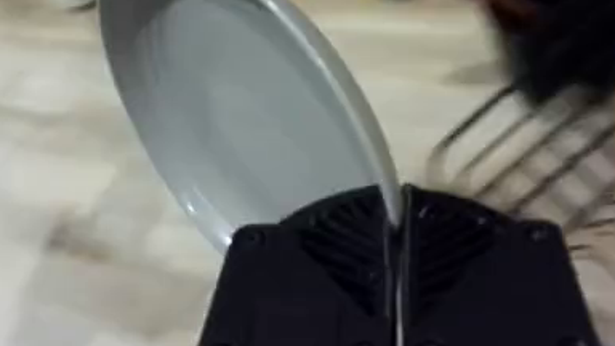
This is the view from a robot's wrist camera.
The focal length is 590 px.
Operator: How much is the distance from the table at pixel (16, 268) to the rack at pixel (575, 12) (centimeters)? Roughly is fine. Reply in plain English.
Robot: Measured in 3D, the distance from the table at pixel (16, 268) to the rack at pixel (575, 12) is 56 centimeters.
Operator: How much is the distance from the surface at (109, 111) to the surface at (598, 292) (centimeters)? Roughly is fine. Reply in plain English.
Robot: Measured in 3D, the distance from the surface at (109, 111) to the surface at (598, 292) is 51 centimeters.
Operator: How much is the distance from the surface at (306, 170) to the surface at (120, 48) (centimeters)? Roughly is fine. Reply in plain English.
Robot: Measured in 3D, the distance from the surface at (306, 170) to the surface at (120, 48) is 9 centimeters.
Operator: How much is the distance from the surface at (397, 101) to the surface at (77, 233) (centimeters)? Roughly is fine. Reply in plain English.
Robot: Measured in 3D, the distance from the surface at (397, 101) to the surface at (77, 233) is 34 centimeters.
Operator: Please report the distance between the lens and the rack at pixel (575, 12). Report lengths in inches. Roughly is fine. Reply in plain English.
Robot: The rack at pixel (575, 12) sits 15 inches from the camera.
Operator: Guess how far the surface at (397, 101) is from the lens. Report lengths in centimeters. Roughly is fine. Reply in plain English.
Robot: The surface at (397, 101) has a depth from the camera of 53 centimeters.
